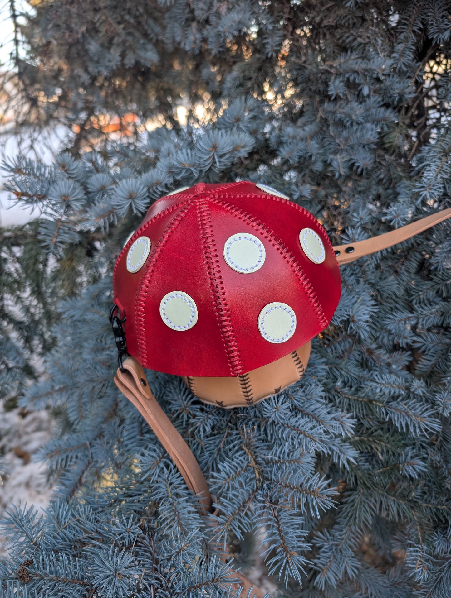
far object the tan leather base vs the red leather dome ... The tan leather base.
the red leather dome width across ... 0.166 meters.
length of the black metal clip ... 0.055 meters.
